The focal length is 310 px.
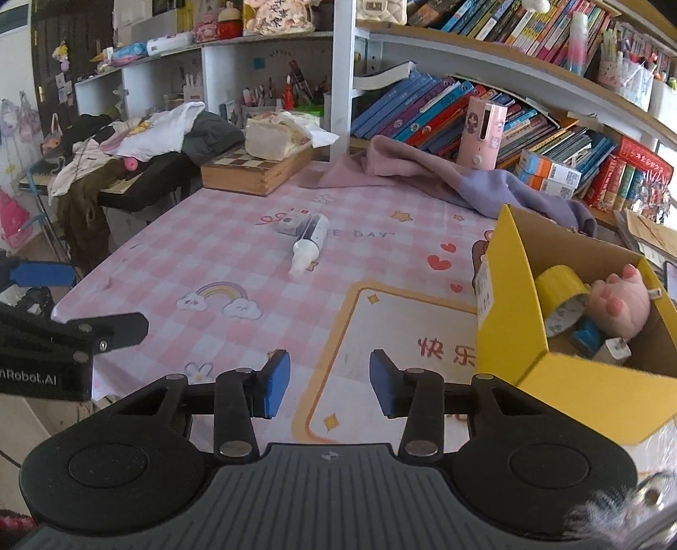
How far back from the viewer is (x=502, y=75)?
1.918 feet

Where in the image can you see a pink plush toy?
[622, 298]

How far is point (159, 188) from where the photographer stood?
0.610 meters

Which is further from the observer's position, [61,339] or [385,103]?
[385,103]

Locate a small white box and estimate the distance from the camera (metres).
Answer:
(290,224), 0.466 metres

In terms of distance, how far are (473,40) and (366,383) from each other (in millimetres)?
642

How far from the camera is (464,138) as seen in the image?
0.566 metres

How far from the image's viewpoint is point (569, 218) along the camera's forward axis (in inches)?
19.46

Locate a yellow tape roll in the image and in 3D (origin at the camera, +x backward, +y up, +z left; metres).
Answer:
(560,296), at (-0.265, -0.015, -0.244)

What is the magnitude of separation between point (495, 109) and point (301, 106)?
50.7 centimetres

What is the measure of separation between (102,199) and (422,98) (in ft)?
2.517

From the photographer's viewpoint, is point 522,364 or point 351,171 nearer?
point 522,364

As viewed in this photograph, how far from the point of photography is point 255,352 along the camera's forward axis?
0.298 m

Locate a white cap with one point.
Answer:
[308,246]

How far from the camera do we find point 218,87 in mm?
762

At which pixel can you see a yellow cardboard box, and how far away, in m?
(529, 330), 0.189 m

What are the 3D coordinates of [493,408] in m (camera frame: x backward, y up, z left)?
(-0.067, -0.032, -0.042)

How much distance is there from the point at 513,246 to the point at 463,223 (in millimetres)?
263

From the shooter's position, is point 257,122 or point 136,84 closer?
point 257,122

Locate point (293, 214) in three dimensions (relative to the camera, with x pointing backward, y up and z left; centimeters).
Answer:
(-49.7, 10.8, 5.5)

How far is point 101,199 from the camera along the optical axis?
22.91 inches

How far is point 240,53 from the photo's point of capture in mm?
777
